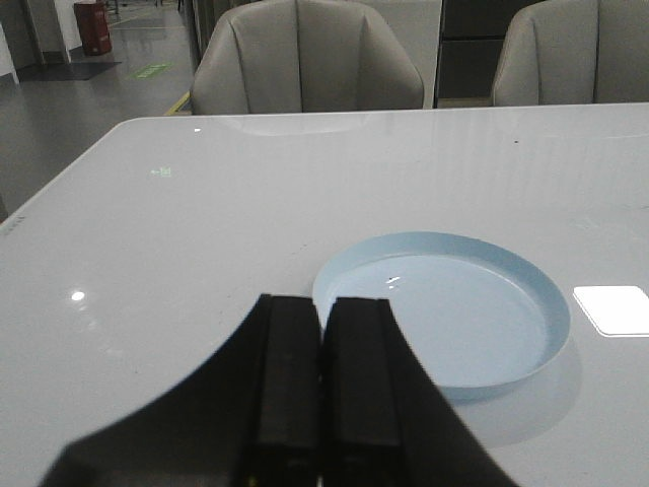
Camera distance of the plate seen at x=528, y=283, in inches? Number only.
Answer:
16.0
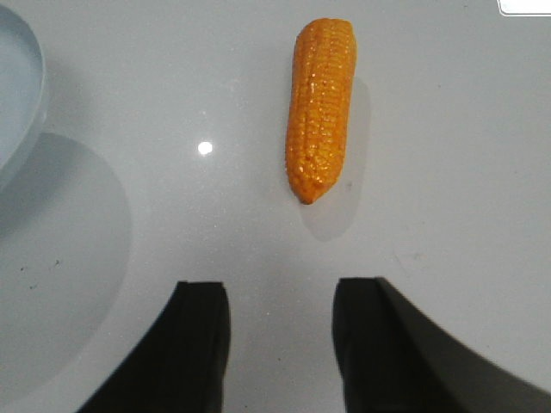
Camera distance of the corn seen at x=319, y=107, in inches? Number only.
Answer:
10.5
